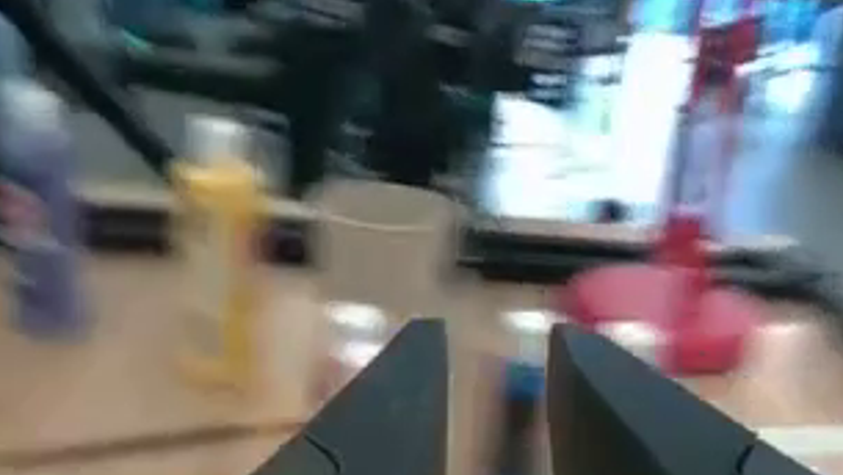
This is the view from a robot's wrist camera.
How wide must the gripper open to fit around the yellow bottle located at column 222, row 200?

About 4.8cm.

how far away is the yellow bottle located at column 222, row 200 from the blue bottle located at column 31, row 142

About 14.2cm.

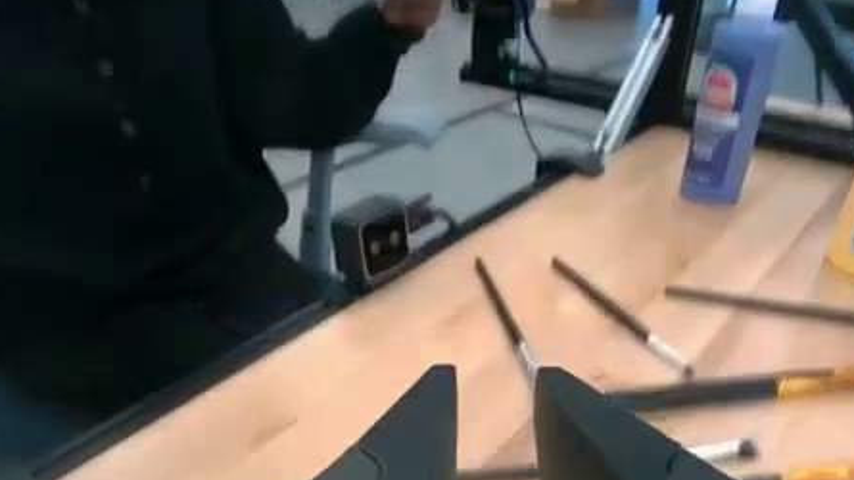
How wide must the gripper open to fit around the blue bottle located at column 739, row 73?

About 4.7cm.

